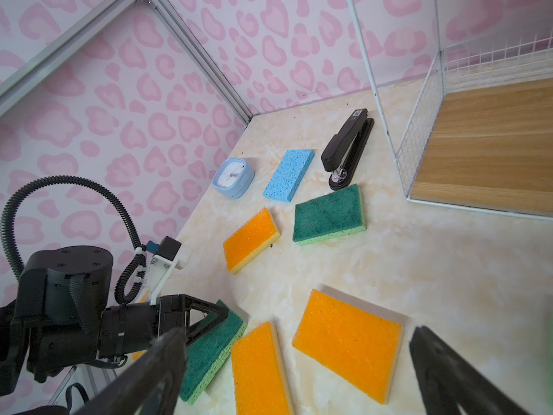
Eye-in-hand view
- Where do I need to move, side to side and up and down, to be pointing at the orange sponge? Tell me briefly.
- I'd say 0.058 meters to the right and 0.153 meters down.
- How far ahead of the fingertips, along the gripper's axis, is the orange sponge? Tell me briefly.
- About 0.103 meters, forward only.
